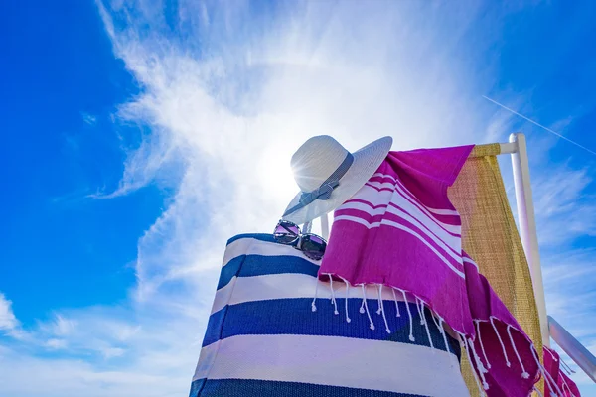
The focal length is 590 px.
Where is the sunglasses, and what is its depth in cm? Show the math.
Pixel: (300, 239)
Edges: (275, 227), (324, 252)
Size in the image = sqrt((324 - 275)**2 + (252 - 227)**2) = 55 px
Real size ~ 13.5 cm
Depth = focal length * real size / size in the image = 590 * 13.5 / 55 = 144.8 cm
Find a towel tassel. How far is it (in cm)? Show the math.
Pixel: (481, 343)
Edges: (475, 320), (489, 368)
Size in the image = sqrt((489 - 475)**2 + (368 - 320)**2) = 50 px
Real size ~ 10.8 cm
Depth = focal length * real size / size in the image = 590 * 10.8 / 50 = 127.4 cm
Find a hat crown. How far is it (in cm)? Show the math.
Pixel: (316, 161)
Edges: (296, 183), (336, 141)
Size in the image = sqrt((336 - 296)**2 + (183 - 141)**2) = 58 px
Real size ~ 16.7 cm
Depth = focal length * real size / size in the image = 590 * 16.7 / 58 = 169.9 cm
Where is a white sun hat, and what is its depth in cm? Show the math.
Pixel: (330, 175)
Edges: (282, 216), (390, 137)
Size in the image = sqrt((390 - 282)**2 + (216 - 137)**2) = 134 px
Real size ~ 38.3 cm
Depth = focal length * real size / size in the image = 590 * 38.3 / 134 = 168.6 cm
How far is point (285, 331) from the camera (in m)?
1.20
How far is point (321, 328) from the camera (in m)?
1.19
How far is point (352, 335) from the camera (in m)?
1.17
